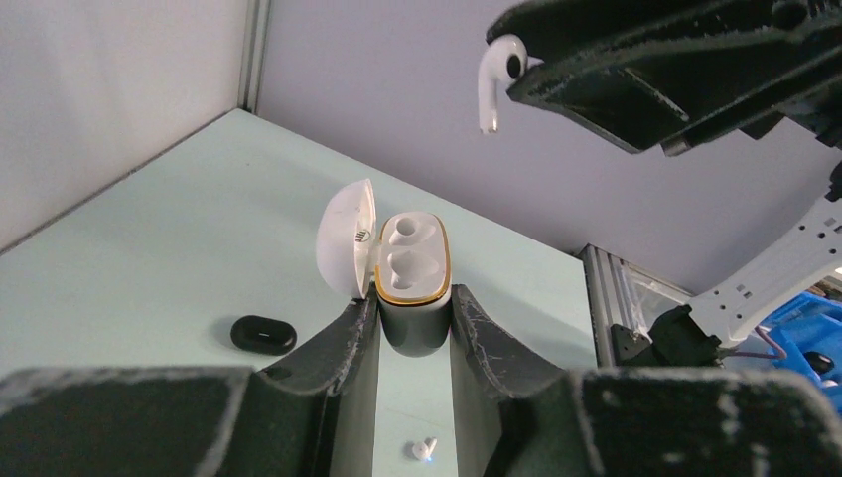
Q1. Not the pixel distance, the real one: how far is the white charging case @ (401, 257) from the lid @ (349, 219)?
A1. 0.8 in.

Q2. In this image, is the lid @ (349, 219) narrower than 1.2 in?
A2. Yes.

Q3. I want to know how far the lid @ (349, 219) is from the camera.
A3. 5.0 in.

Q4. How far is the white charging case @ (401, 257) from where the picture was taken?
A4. 5.1 in.

